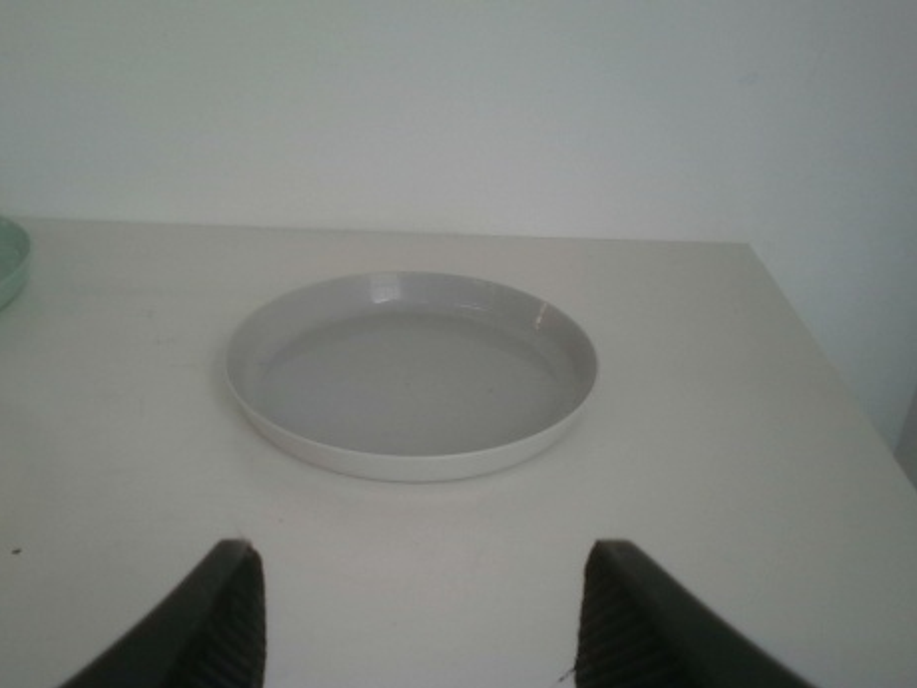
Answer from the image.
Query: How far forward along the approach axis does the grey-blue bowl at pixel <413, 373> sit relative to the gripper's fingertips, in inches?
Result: about 13.3 inches
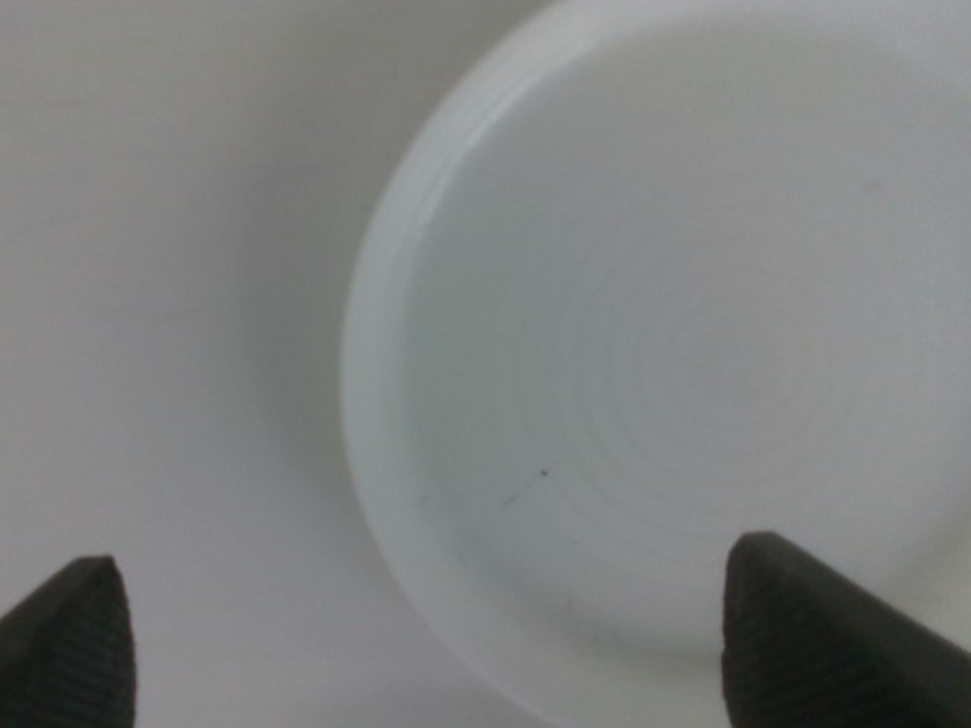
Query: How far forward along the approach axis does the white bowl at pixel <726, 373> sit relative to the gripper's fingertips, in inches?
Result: about 4.0 inches
